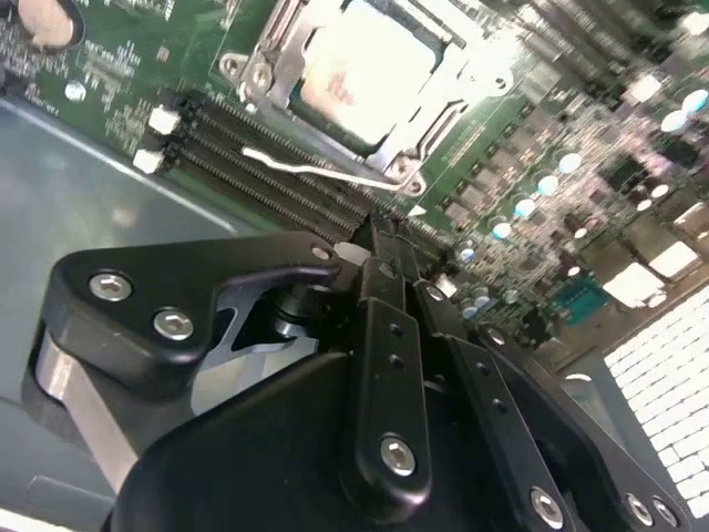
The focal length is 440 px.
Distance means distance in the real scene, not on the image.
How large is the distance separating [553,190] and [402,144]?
0.070 metres

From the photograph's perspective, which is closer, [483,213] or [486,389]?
[486,389]

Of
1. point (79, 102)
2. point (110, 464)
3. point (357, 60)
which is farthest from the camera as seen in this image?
point (79, 102)

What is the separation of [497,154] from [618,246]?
7.4 cm

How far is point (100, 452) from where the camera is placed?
66 mm

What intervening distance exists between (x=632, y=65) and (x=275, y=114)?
0.139 meters

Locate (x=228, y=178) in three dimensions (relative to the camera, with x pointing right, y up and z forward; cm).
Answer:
(-5.7, 4.0, 20.4)

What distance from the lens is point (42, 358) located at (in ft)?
0.236

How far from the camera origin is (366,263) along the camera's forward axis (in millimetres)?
120

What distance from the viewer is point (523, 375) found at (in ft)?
0.343

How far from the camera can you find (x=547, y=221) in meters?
0.211

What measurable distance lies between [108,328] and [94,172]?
6.16 inches

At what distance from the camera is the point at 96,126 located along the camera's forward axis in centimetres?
19.4

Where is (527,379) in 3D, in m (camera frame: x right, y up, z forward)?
(0.042, -0.027, 0.104)

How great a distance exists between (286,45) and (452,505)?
0.530 ft

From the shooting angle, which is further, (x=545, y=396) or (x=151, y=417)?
(x=545, y=396)

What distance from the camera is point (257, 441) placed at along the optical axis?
0.203 feet

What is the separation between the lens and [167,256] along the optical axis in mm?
83

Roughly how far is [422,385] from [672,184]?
185 millimetres

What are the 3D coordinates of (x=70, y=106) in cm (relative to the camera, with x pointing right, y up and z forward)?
(-12.3, 6.9, 19.0)

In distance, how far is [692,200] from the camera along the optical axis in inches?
7.43

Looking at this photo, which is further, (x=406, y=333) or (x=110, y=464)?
(x=406, y=333)

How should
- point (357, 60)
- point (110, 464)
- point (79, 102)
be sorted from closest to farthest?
point (110, 464), point (357, 60), point (79, 102)
